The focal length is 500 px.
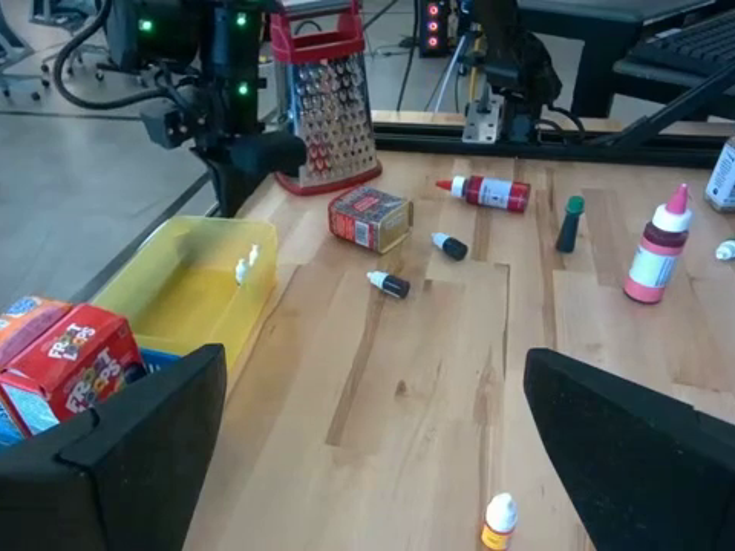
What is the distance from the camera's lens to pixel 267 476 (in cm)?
33.4

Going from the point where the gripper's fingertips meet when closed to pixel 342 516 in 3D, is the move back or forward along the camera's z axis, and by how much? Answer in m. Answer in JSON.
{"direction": "forward", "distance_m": 0.204}

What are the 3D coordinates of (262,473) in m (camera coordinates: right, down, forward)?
(-0.073, 0.137, 0.336)

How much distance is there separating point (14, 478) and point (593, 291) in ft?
1.503

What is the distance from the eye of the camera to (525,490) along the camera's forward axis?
32.0 centimetres

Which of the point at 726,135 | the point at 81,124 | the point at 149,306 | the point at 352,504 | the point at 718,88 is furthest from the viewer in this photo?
the point at 81,124

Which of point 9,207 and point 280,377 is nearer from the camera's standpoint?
point 280,377

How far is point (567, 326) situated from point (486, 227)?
0.141m

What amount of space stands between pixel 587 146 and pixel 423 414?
41.5 centimetres

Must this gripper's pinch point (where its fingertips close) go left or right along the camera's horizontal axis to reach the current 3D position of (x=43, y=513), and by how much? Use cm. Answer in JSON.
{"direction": "left", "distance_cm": 3.5}

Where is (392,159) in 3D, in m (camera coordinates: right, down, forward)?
(0.031, -0.147, 0.636)

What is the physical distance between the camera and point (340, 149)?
59.7cm

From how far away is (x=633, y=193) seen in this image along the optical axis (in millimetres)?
538

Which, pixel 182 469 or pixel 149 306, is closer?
pixel 182 469

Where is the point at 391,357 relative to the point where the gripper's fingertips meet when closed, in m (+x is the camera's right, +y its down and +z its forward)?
(0.016, 0.046, 0.293)

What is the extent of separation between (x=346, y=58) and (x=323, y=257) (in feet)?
0.792

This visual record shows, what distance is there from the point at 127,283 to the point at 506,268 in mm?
351

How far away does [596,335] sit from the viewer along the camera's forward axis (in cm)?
40.7

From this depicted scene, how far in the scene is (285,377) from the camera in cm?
39.4

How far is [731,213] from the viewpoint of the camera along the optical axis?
509 millimetres

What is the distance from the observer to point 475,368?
391mm

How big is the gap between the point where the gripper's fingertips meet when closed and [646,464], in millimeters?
53

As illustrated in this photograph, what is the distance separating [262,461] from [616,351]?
280mm

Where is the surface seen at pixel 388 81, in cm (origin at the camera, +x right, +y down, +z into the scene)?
(9.0, -87.7, 226.3)

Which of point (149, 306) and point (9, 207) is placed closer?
point (149, 306)

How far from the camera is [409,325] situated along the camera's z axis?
16.78 inches

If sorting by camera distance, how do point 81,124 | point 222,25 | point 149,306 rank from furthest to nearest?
point 81,124, point 149,306, point 222,25
